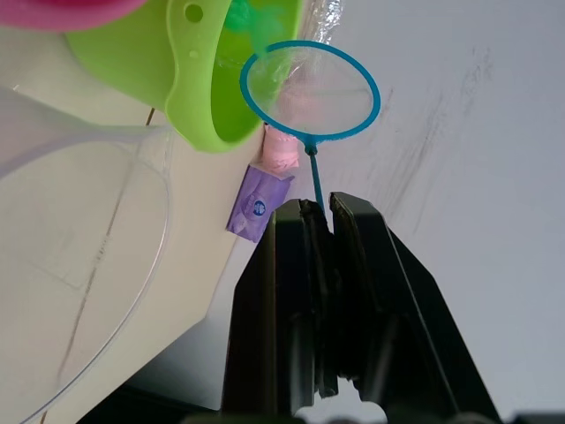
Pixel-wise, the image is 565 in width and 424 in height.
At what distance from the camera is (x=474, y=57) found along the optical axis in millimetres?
571

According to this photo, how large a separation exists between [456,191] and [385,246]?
0.602 meters

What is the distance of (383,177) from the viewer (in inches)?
24.20

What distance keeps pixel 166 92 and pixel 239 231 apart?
1.345 feet

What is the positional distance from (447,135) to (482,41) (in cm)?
16.1

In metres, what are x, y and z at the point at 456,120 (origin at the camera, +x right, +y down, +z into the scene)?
(0.299, -0.152, 0.585)

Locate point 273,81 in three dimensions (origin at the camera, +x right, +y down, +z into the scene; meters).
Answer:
(-0.005, -0.071, 0.190)

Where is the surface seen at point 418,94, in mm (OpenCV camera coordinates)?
(236, -198, 592)

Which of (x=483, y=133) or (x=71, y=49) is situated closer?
(x=71, y=49)

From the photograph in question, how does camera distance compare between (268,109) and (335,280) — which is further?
(268,109)

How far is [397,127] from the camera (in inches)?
23.74

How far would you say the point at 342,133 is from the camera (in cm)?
18.1

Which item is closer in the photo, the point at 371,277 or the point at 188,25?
the point at 371,277

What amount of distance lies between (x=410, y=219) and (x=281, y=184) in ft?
0.802

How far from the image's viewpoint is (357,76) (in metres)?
0.202

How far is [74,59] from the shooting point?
0.581 ft

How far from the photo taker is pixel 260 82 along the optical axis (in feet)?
0.607

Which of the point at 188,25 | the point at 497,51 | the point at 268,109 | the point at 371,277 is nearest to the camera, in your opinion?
the point at 371,277

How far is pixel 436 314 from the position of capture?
2.39 inches

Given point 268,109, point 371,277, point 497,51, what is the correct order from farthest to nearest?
point 497,51, point 268,109, point 371,277

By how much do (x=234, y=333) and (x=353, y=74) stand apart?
0.596 ft

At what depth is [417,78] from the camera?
589 millimetres

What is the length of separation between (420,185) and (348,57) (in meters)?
0.461
